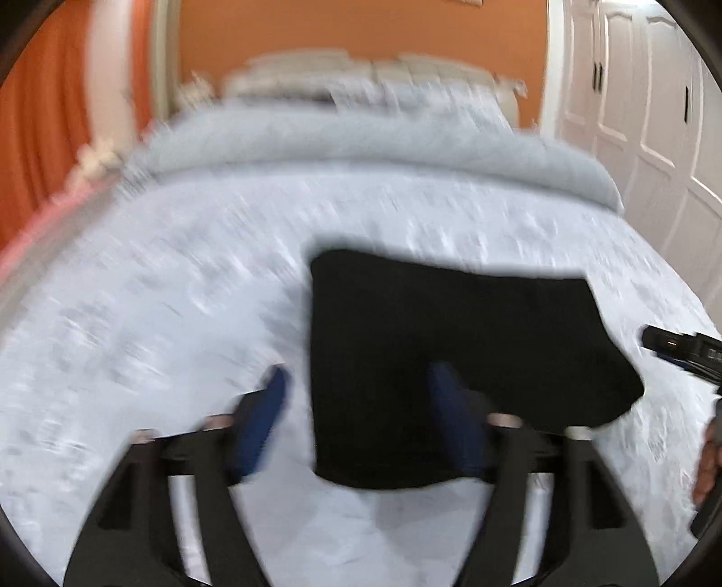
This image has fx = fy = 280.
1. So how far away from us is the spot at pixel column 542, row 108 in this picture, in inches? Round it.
58 in.
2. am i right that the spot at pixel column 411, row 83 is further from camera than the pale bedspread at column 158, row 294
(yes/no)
Yes.
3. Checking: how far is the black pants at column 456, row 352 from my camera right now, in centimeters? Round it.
18 cm.
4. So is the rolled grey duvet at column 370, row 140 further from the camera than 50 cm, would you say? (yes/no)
Yes.
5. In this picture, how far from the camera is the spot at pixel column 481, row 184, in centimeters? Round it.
65 cm.
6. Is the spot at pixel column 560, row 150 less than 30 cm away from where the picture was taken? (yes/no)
No.
